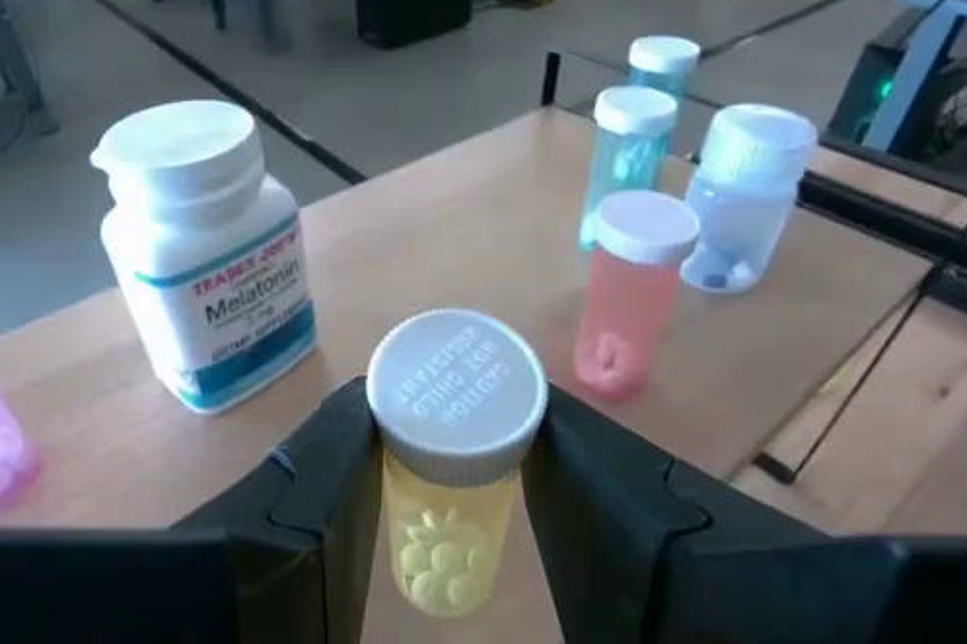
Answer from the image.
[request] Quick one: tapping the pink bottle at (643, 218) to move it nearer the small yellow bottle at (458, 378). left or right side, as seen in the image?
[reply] Right
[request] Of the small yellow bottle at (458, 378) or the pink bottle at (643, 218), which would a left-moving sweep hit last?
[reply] The small yellow bottle
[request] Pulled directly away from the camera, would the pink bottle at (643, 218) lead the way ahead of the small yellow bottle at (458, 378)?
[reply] Yes
